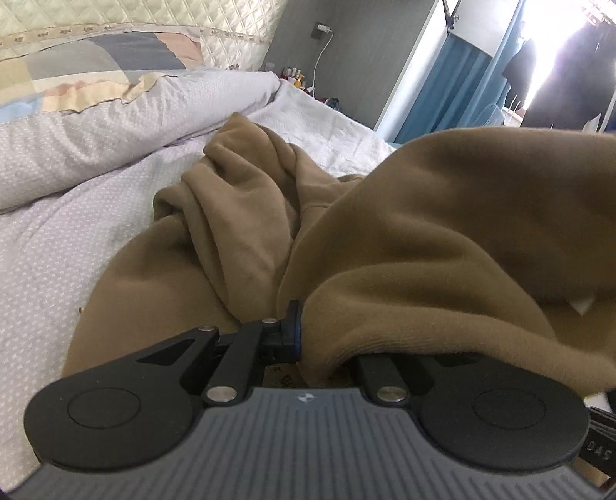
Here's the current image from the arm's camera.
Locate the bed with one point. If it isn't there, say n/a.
column 77, row 215
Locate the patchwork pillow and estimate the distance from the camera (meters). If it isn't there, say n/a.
column 89, row 73, 0.314 meters
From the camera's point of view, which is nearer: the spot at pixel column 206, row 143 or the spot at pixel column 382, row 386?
Measured from the camera, the closer of the spot at pixel column 206, row 143 and the spot at pixel column 382, row 386 is the spot at pixel column 382, row 386.
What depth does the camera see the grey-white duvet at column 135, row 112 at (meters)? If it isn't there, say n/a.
As far as I can tell, the grey-white duvet at column 135, row 112 is 0.270 meters from the camera.
